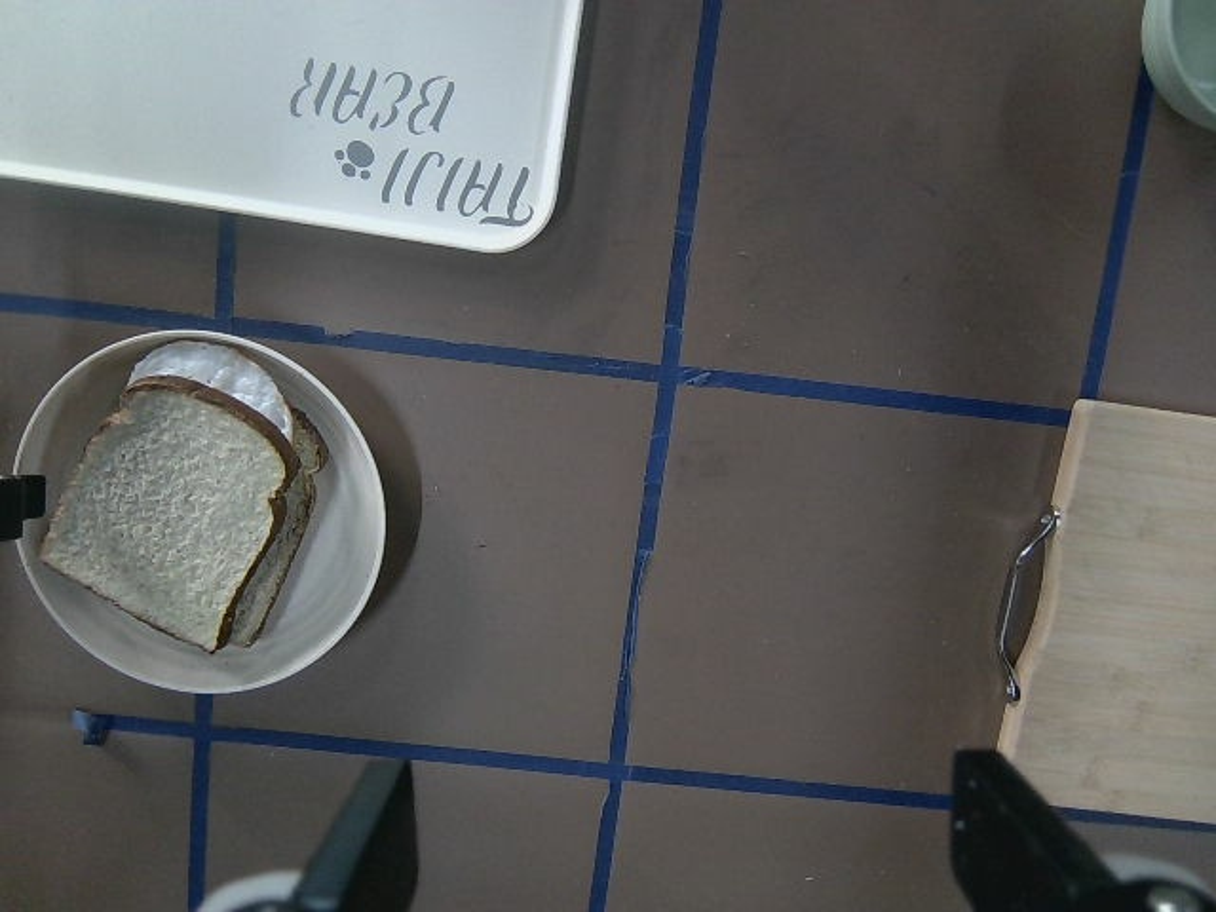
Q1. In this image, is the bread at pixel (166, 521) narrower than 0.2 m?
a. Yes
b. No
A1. a.

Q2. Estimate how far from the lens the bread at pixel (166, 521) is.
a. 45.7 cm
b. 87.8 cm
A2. a.

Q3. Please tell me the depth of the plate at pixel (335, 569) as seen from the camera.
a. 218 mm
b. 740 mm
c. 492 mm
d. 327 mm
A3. c.

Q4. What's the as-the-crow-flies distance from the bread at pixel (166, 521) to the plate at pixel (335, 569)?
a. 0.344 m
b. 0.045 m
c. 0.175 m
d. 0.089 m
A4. d.

